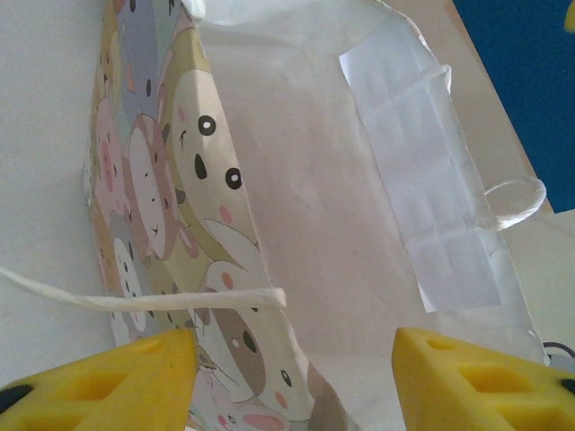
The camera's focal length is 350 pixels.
Q: Compute the depth of the surface at (66,27) in camera coordinates.
A: 0.342 metres
Q: Compute the depth of the surface at (473,356) in camera coordinates.
A: 0.072 metres
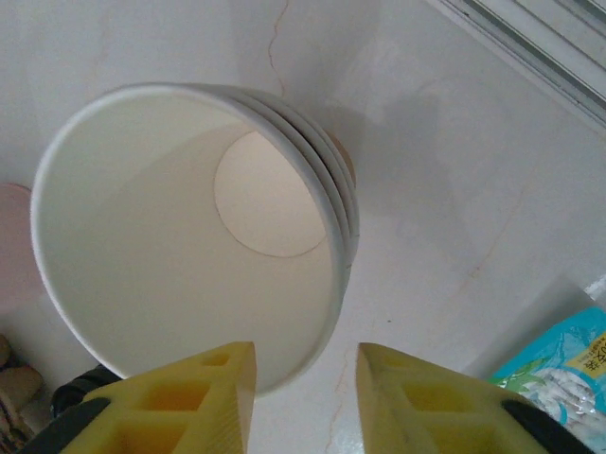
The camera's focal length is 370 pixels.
Q: Compute the depth of the surface at (136,152) in camera coordinates.
A: 0.121 metres
Q: Compute the depth of the surface at (109,342) in camera coordinates.
A: 0.118 metres
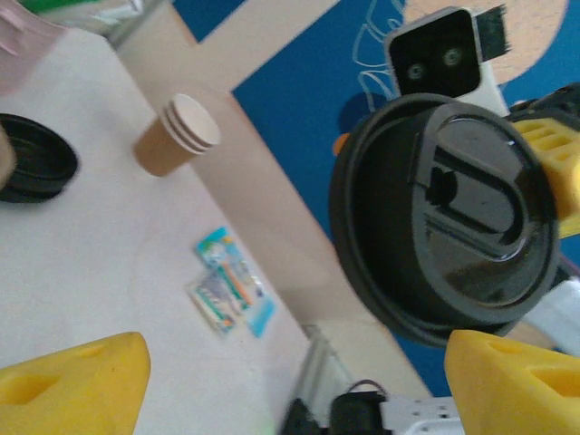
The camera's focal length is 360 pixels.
Q: Compute the depth of the surface at (132,376) in camera coordinates.
A: 0.086 metres
Q: Compute the depth of the surface at (12,256) in camera coordinates.
A: 0.318 metres
